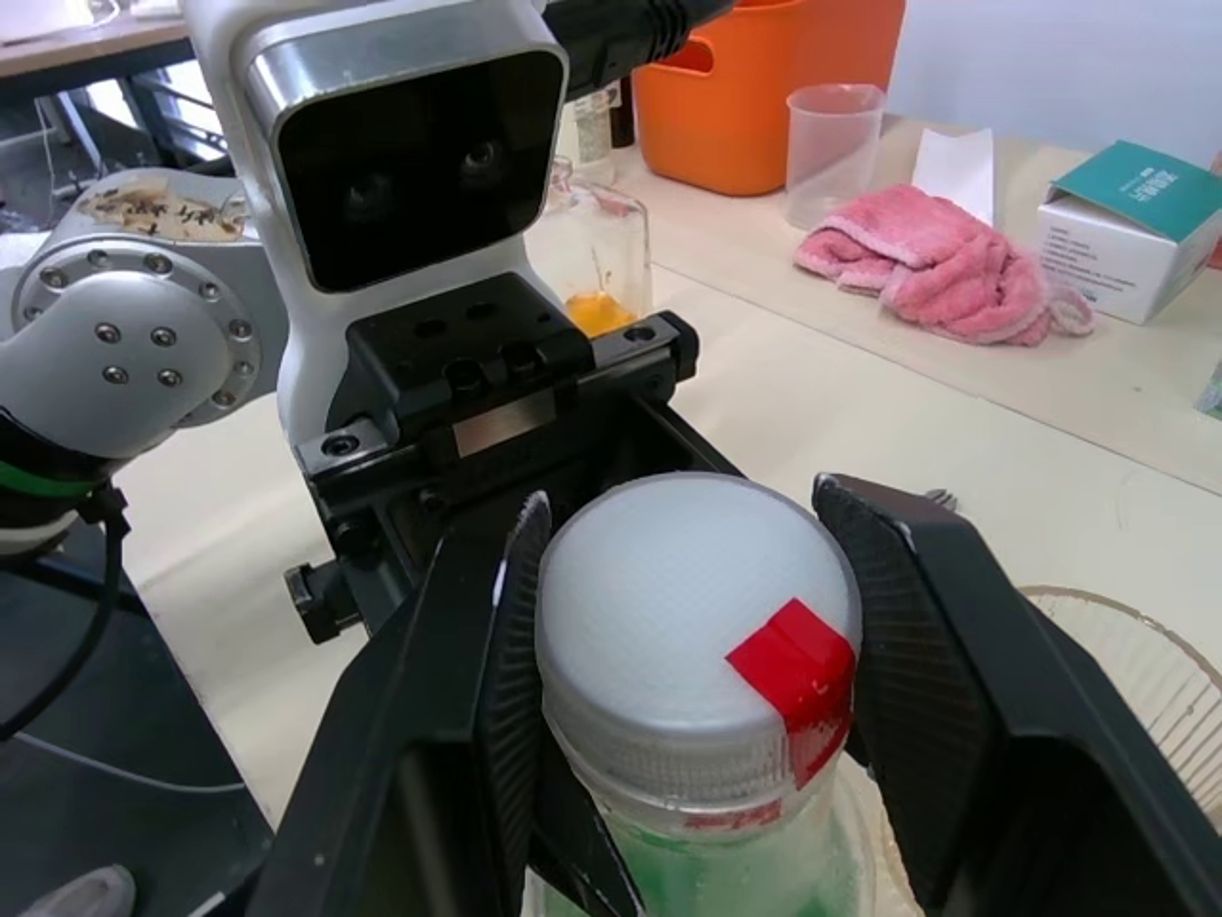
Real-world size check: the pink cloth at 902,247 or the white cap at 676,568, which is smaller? The white cap
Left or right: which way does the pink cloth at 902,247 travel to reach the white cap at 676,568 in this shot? Left
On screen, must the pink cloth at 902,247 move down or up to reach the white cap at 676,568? Down
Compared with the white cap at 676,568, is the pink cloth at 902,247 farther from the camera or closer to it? Farther
